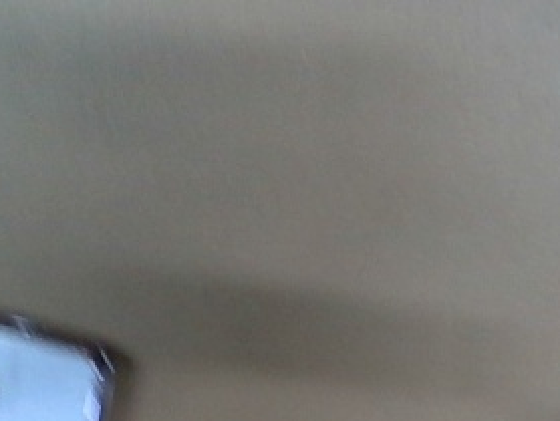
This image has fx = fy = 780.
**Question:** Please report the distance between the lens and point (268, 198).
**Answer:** About 27.9 cm.

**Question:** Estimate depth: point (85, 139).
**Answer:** About 29.0 cm.

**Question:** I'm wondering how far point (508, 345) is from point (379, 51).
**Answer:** About 11.2 cm.

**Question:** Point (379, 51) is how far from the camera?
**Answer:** About 26.2 cm.

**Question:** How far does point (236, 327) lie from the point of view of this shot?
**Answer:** About 29.0 cm.

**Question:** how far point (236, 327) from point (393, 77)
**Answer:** About 10.6 cm.

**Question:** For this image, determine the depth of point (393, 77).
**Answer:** About 26.3 cm.

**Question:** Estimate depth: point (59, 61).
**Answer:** About 28.7 cm.

